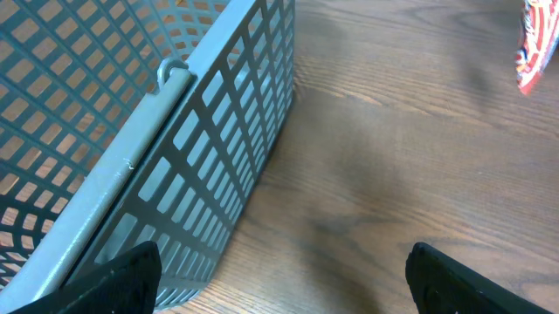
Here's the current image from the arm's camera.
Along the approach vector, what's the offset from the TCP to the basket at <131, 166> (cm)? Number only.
3.3
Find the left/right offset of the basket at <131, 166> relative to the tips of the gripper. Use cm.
left 6.1
